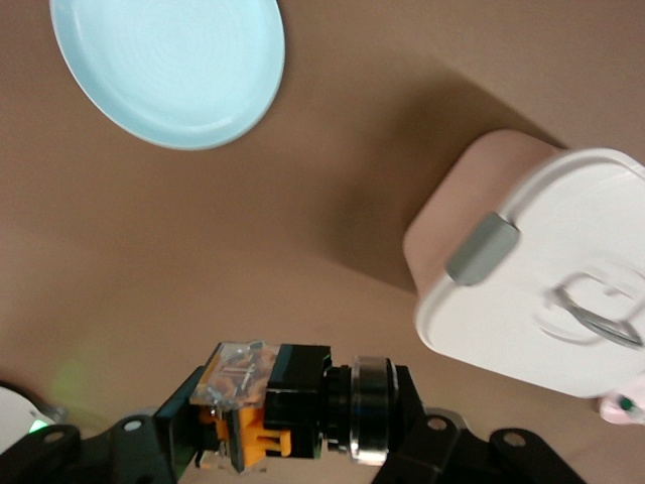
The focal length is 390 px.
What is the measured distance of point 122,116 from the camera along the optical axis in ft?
1.188

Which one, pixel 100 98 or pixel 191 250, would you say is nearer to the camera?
pixel 100 98

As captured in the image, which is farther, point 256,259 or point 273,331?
point 273,331

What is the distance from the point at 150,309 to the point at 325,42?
0.382m

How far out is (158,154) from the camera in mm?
398

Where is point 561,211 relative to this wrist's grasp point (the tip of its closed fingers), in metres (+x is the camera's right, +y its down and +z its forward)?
(0.201, -0.091, 0.149)

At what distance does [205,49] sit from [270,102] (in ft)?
0.237

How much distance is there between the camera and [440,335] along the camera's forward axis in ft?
1.241

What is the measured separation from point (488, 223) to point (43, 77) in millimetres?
408

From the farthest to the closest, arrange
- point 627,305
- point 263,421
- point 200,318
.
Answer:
point 200,318 > point 627,305 > point 263,421

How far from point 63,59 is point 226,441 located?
0.372 metres

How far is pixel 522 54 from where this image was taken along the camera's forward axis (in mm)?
390

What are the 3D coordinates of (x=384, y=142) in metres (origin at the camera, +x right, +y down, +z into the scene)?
(0.064, -0.112, 0.423)

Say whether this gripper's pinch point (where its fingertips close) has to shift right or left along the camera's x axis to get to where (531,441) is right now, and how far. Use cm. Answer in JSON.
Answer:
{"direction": "right", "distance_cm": 6.5}

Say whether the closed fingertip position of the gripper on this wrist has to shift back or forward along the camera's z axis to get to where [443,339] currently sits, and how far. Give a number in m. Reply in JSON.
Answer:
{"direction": "forward", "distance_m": 0.218}

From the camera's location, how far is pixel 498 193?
13.34 inches

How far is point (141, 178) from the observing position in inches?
16.13

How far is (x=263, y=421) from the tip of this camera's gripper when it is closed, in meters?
0.048

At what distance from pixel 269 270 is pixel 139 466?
413 millimetres

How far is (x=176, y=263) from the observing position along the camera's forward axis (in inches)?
18.63

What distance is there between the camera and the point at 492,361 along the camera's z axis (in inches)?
16.38

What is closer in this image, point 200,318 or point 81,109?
point 81,109

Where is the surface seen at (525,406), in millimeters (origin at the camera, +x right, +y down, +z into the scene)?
(394, 317, 764)

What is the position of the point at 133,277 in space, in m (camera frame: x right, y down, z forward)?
(-0.236, 0.039, 0.477)

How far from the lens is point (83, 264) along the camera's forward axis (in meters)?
0.456

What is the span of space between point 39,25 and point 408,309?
0.515m

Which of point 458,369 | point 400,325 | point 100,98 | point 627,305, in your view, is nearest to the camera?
point 100,98
